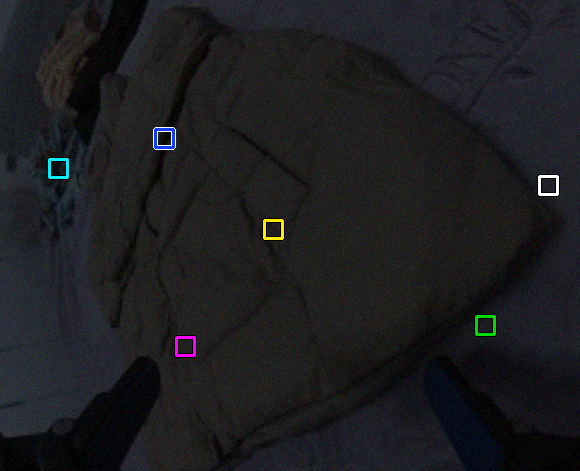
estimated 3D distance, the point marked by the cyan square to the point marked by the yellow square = 106.3 centimeters
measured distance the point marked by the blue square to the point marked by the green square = 34.3 centimeters
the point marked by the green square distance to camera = 12.0 centimeters
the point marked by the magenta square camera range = 25.1 centimeters
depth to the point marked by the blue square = 32.2 centimeters
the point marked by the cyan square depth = 85.4 centimeters
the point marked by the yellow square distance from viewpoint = 19.4 centimeters
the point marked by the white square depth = 10.2 centimeters
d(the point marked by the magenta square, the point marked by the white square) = 28.1 centimeters
